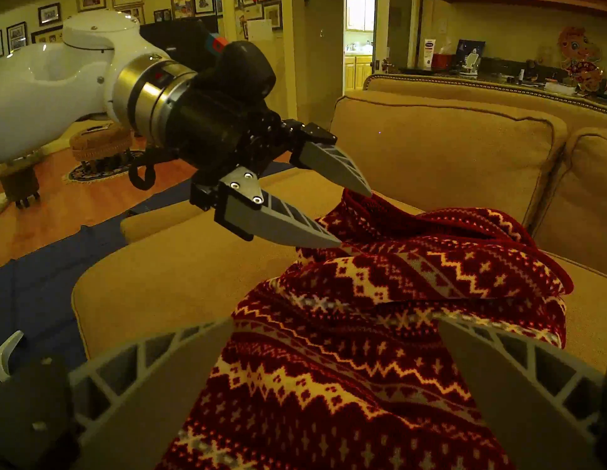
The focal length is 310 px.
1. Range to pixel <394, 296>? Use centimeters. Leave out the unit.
27
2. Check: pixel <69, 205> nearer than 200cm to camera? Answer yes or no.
no
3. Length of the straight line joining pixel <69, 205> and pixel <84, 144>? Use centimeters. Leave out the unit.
79
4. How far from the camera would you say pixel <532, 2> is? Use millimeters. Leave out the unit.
1327
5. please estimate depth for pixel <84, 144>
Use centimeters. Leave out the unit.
290
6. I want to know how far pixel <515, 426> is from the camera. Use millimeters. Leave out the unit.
60
